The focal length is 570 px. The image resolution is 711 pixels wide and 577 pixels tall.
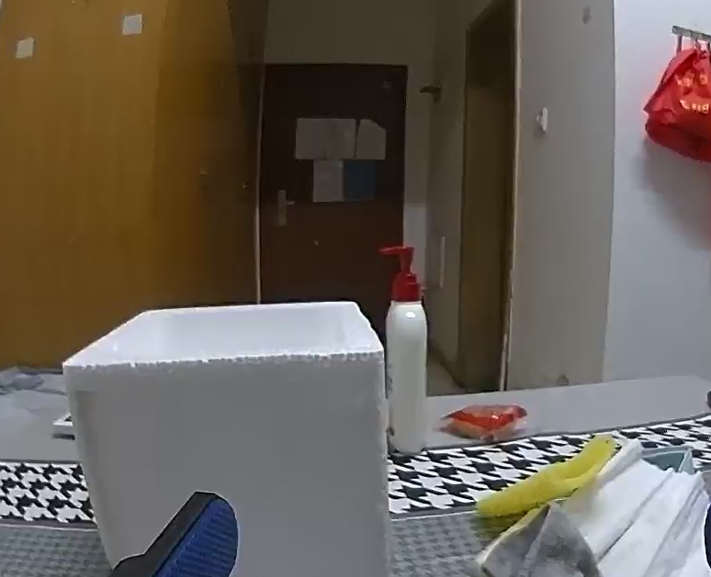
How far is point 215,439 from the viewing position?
0.904 ft

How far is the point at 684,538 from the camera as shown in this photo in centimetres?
30.1

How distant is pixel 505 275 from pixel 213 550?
2537mm

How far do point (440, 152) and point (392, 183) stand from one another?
0.555m

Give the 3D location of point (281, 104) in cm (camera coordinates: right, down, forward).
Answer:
(-56.7, -132.1, 391.8)

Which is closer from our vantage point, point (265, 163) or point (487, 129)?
point (487, 129)

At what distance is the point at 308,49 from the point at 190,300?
8.589 ft

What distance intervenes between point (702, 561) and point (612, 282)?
4.263ft

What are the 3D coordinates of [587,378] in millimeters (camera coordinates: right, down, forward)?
(708, 275, 1619)

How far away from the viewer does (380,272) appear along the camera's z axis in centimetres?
411.4

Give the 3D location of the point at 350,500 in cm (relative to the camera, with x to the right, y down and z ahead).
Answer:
(-0.5, 11.2, 28.8)

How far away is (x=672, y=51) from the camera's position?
139.2 centimetres

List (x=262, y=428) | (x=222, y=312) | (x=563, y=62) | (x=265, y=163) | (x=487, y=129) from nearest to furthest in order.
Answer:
(x=262, y=428), (x=222, y=312), (x=563, y=62), (x=487, y=129), (x=265, y=163)

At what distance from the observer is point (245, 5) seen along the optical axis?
9.210 feet

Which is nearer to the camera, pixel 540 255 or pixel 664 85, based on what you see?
pixel 664 85

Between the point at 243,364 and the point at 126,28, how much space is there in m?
1.496

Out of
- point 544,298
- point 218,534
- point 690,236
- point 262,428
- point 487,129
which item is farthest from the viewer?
point 487,129

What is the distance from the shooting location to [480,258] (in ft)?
9.812

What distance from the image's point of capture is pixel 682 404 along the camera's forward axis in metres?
0.616

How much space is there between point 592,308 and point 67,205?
1564 mm

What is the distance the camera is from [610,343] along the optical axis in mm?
1494

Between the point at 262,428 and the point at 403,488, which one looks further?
the point at 403,488

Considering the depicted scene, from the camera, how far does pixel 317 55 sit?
3884mm
